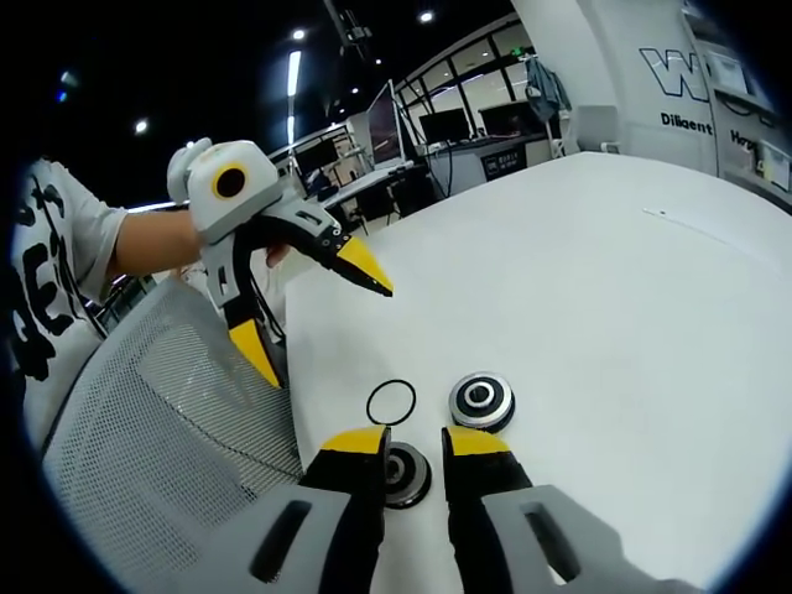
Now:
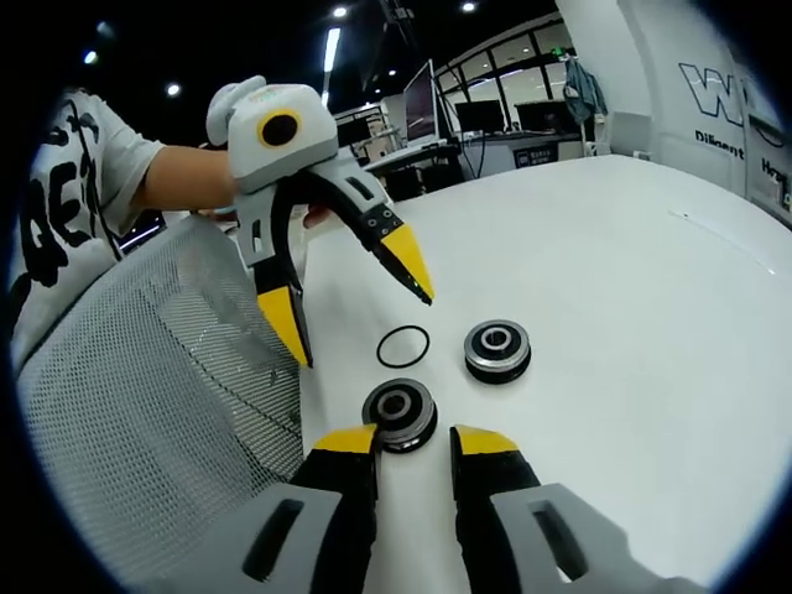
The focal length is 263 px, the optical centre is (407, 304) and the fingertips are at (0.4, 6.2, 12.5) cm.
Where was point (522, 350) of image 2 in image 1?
[506, 404]
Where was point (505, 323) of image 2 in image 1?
[486, 375]
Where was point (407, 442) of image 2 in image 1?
[406, 501]
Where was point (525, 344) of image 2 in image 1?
[508, 396]
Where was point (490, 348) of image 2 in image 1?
[474, 405]
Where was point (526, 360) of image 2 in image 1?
[511, 409]
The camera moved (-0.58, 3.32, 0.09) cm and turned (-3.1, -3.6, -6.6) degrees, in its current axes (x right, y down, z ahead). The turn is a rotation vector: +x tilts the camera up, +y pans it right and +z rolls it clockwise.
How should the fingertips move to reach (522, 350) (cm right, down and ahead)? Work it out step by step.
Match in image 1: (506, 404)
Lens distortion: too large to triangulate
Depth ≈ 14.3 cm
Right of the camera ≈ 6.8 cm
Down from the camera ≈ 2.8 cm
From the fingertips = (right, down, depth) − fingertips = (6.8, 2.8, 14.3) − (0.4, 6.2, 12.5) = (6.4, -3.4, 1.8) cm
Between the fingers? no
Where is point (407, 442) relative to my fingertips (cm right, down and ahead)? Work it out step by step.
Match in image 1: (406, 501)
Lens distortion: too large to triangulate
Depth ≈ 12.4 cm
Right of the camera ≈ 0.0 cm
Down from the camera ≈ 7.3 cm
From the fingertips = (right, down, depth) − fingertips = (0.0, 7.3, 12.4) − (0.4, 6.2, 12.5) = (-0.4, 1.1, -0.1) cm
Between the fingers? maybe
